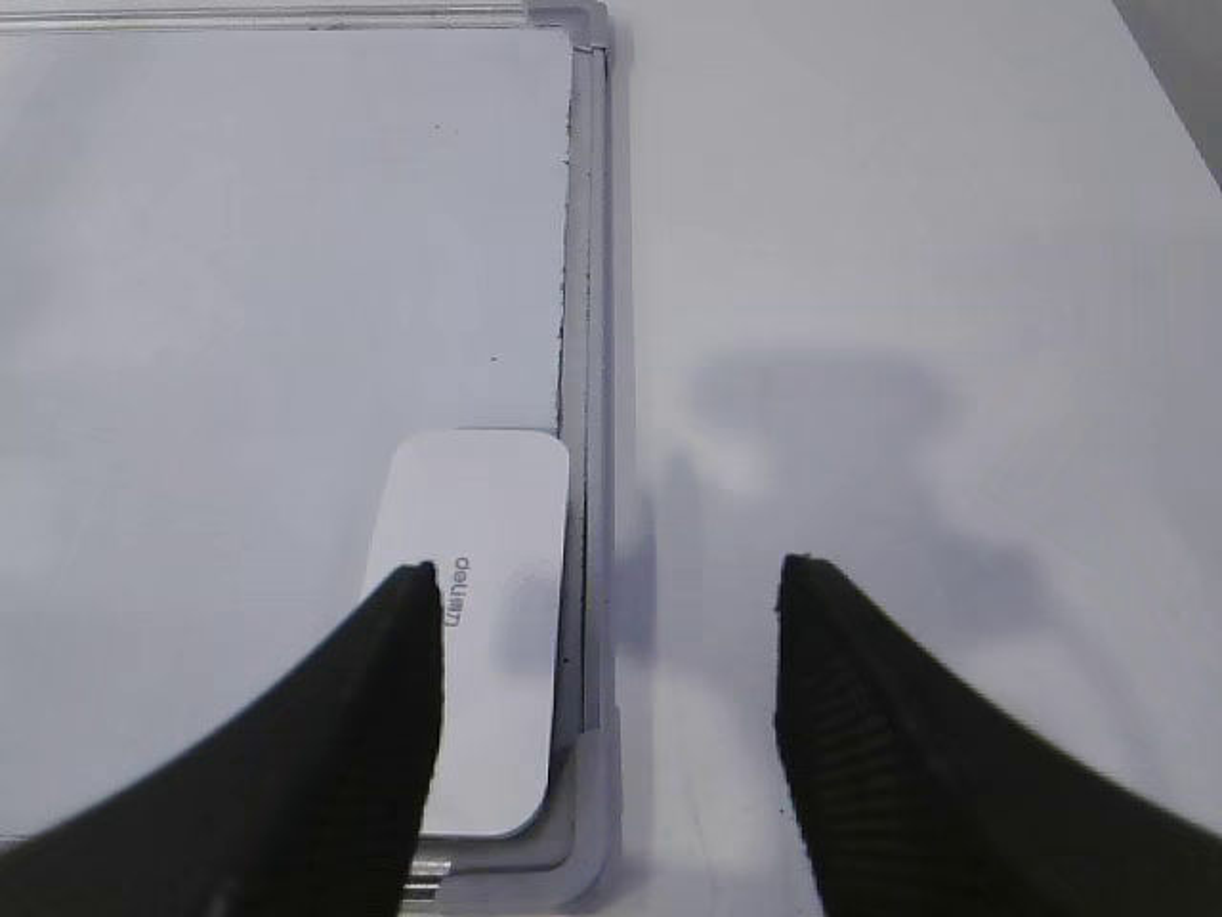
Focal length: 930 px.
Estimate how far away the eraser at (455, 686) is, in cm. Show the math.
Actual size ≈ 13.1 cm
Edges: (444, 837), (474, 430)
Size in the image = √((474 - 444)² + (837 - 430)²) = 408 px
Distance from the camera = focal length × actual size / size in the image = 930 × 13.1 / 408 = 29.9 cm
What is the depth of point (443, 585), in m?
0.284
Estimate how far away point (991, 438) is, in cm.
36.4
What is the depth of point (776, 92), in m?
0.491
